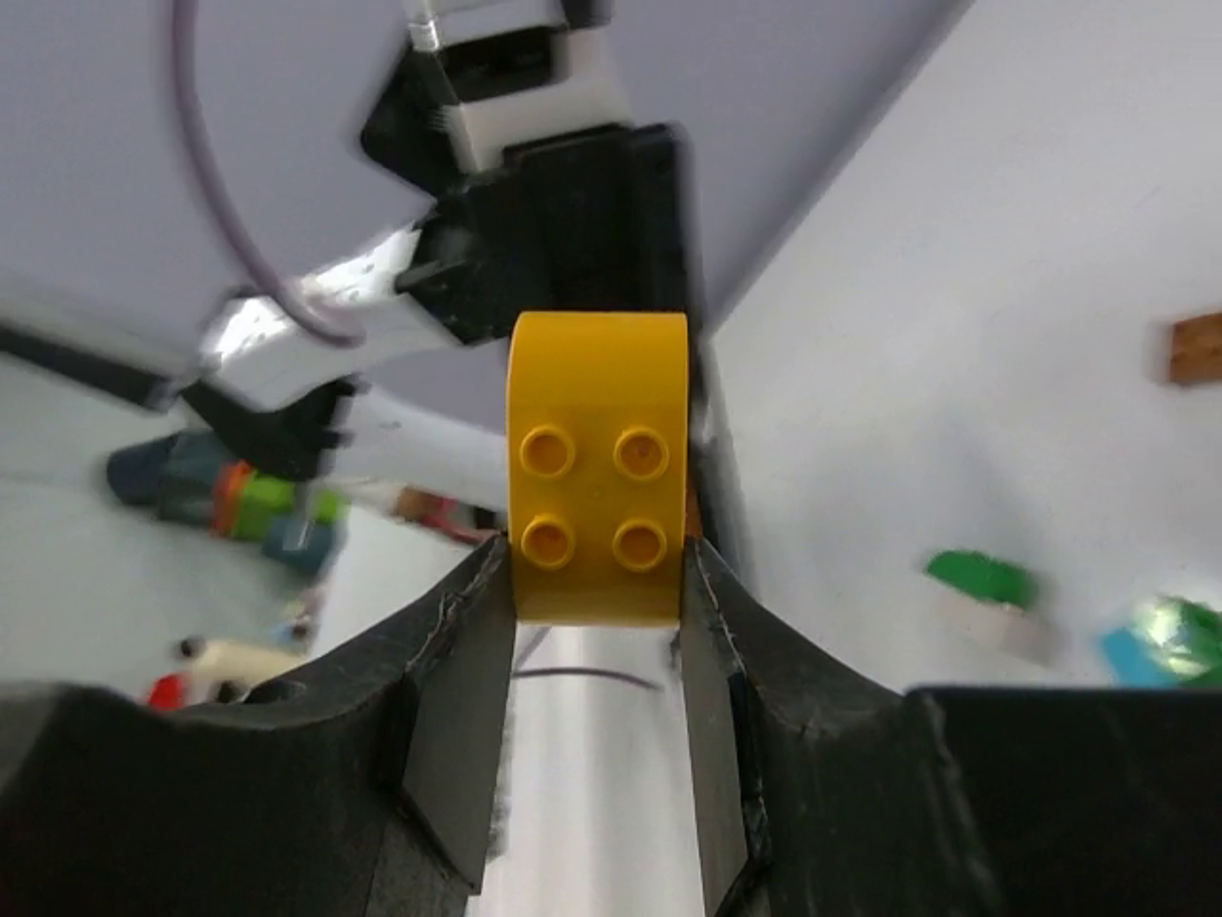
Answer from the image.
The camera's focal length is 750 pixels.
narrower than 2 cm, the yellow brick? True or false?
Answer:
false
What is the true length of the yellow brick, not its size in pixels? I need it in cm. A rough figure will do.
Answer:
6
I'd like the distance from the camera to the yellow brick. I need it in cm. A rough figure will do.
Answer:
13
